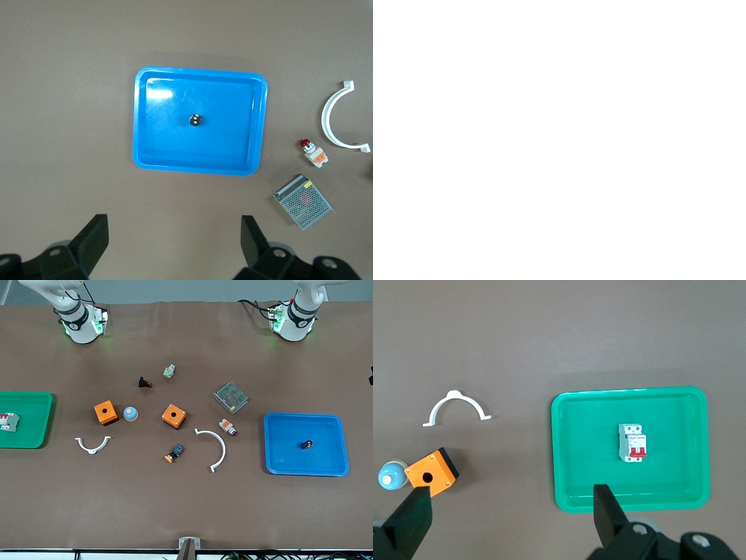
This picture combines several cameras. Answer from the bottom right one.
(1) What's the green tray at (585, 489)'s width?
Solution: The green tray at (585, 489): about 33.6 cm.
